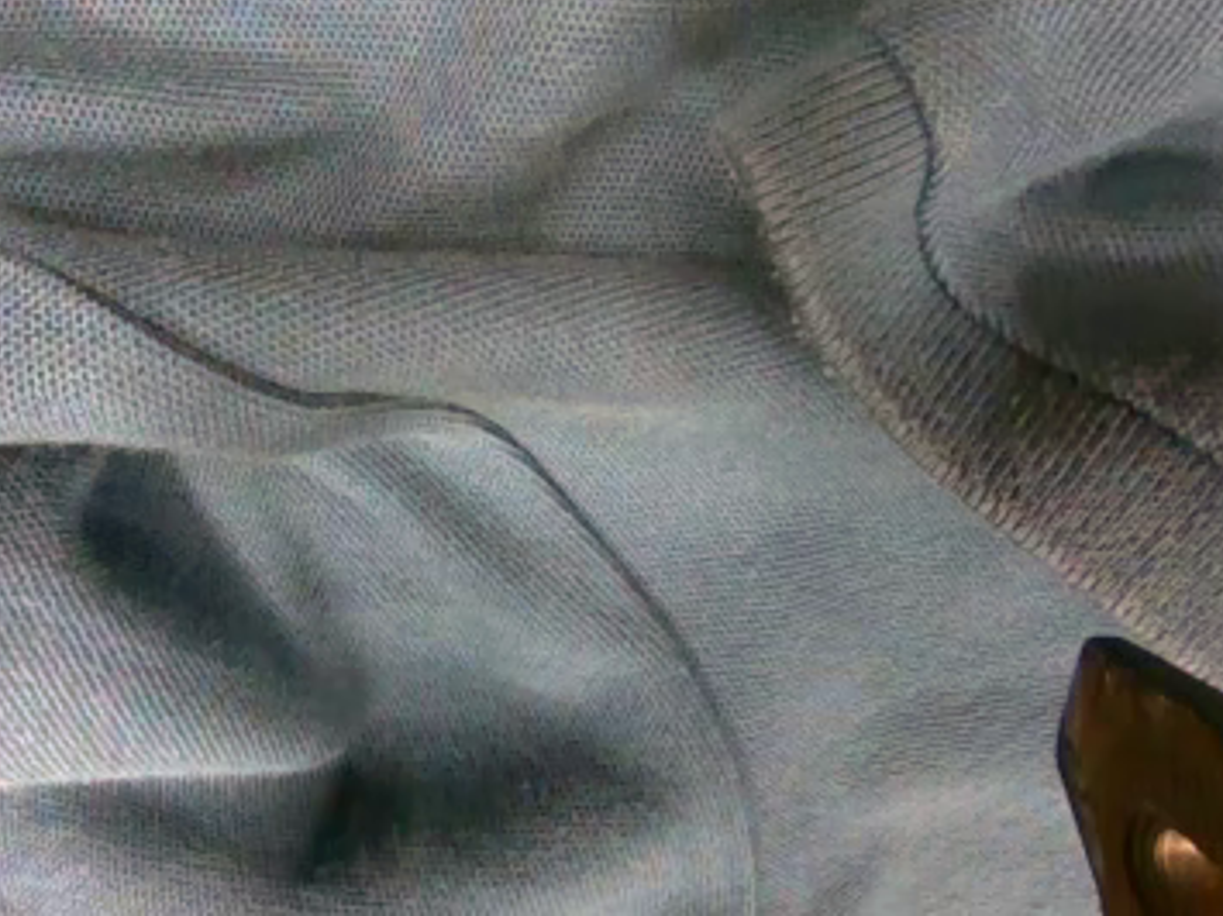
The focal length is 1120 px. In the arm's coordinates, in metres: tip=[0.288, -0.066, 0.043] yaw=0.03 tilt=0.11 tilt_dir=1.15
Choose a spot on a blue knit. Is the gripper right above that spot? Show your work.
Blue knit: at (566, 266)
Going straight down, the gripper lands at: (507, 415)
Gap right in the picture ≈ 0.007 m
Gap up in the picture ≈ 0.021 m
Picture right, in the arm's axes = (cos(yaw), sin(yaw)) = (cos(0.03), sin(0.03)) = (1.000, 0.030)
Picture up, in the arm's axes = (-sin(yaw), cos(yaw)) = (-0.030, 1.000)
Move = gap right × picture right + gap up × picture up = 0.007 × (1.000, 0.030) + 0.021 × (-0.030, 1.000) = (0.006, 0.021) m
Target = tip + move = (0.288, -0.066) + (0.006, 0.021) = (0.294, -0.045) m
Distance to move = √(0.006² + 0.021²) = 0.022 m
Lined up (within 0.02 m)? 0.022 ≥ 0.02, so no
